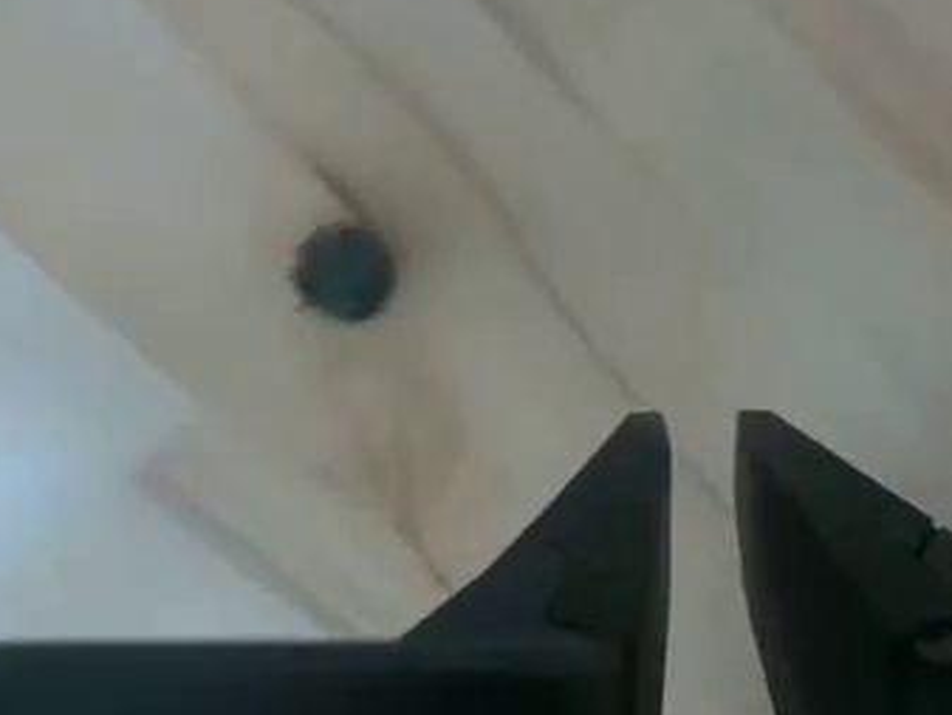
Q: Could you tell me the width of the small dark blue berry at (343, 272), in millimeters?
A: about 15 mm
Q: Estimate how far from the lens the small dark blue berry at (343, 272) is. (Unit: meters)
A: about 0.137 m
